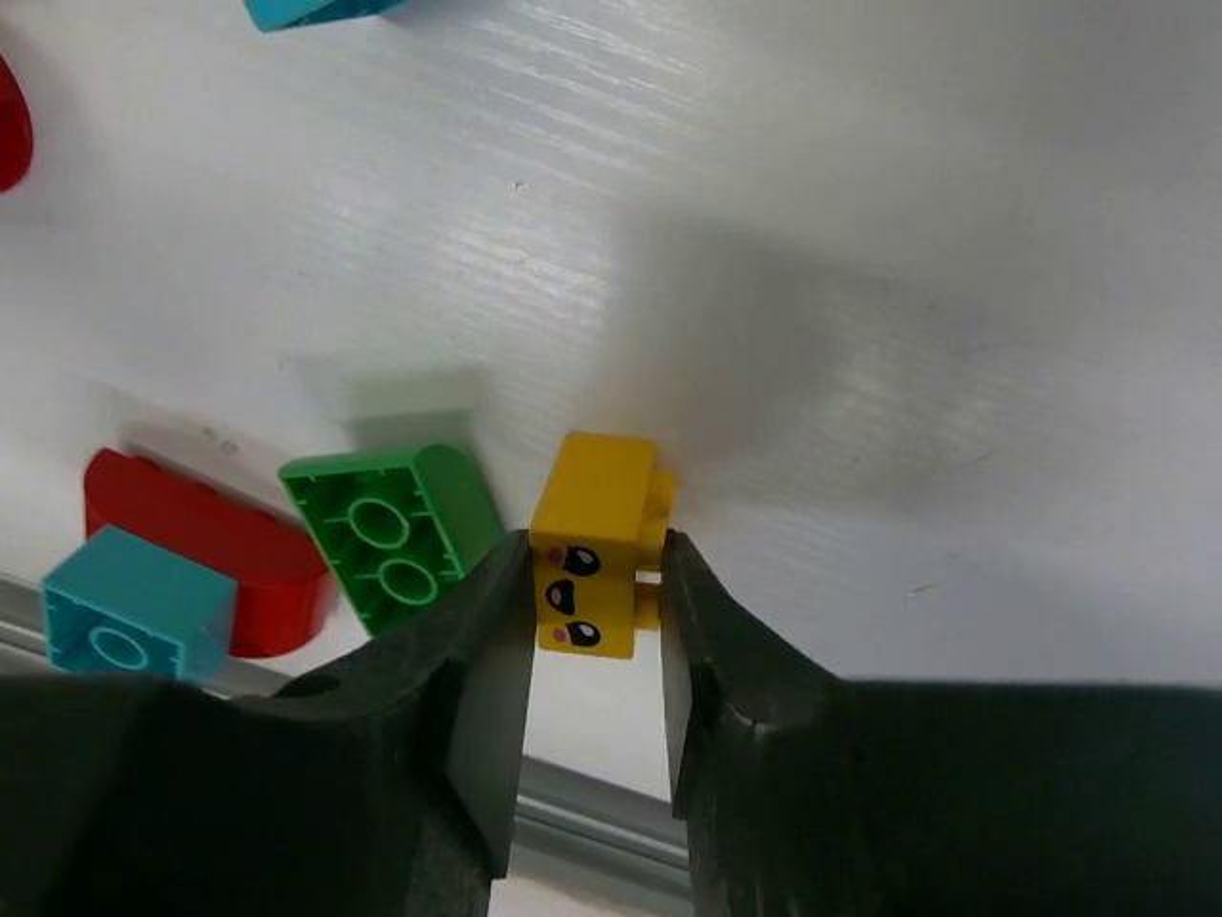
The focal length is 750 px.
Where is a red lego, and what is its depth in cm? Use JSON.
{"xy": [172, 511], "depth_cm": 17.4}
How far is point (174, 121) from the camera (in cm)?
13.4
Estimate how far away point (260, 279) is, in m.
0.15
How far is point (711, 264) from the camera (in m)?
0.13
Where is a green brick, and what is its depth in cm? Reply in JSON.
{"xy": [405, 524], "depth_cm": 15.0}
